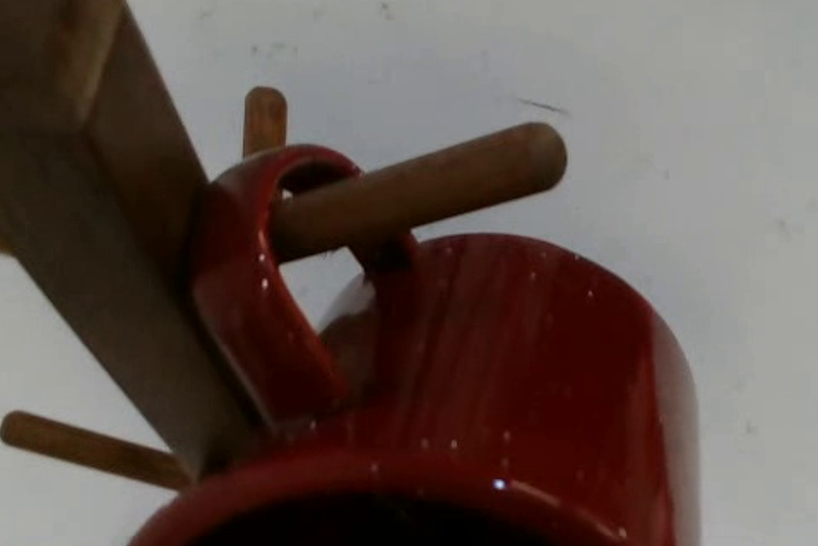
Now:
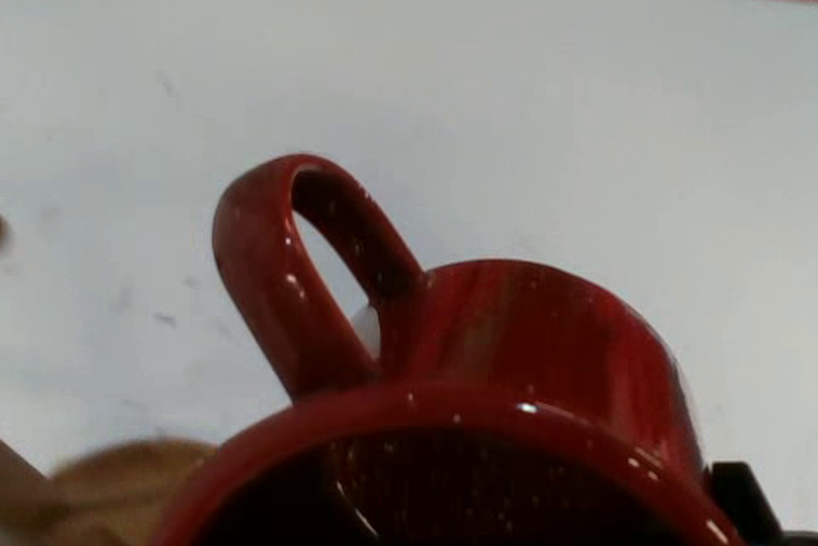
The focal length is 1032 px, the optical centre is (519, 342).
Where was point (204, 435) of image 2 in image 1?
hidden
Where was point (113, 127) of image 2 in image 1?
[331, 55]
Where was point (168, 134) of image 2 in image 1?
[389, 68]
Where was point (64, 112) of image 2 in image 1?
[278, 32]
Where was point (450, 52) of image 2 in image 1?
[703, 7]
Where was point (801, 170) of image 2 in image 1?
out of view
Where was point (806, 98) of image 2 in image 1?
out of view
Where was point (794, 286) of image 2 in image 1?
out of view
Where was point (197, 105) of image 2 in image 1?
[422, 39]
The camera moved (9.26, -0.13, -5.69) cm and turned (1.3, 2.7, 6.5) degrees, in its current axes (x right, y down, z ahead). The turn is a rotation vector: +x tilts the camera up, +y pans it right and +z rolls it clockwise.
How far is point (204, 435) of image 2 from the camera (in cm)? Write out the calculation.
In image 1: hidden, so can't triangulate
Depth by eye ≈ 50.3 cm
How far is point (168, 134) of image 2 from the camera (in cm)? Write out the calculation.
In image 1: (389, 68)
Lens distortion: small
Corrected for the turn = (389, 68) rotated by (-1.3, -2.7, -6.5) degrees = (311, 110)
Disparity in x = 311 − 168 = 143 px
Pixels from centre = 311 − 519 = -208 px
Depth = (focal length × move right − pixels from centre × move ahead) ÷ disparity = (1032 × 9.26 − (-208) × (-5.69)) ÷ 143 = (9556.32 − 1183.52) ÷ 143 = 8372.8 ÷ 143 = 58.6 cm
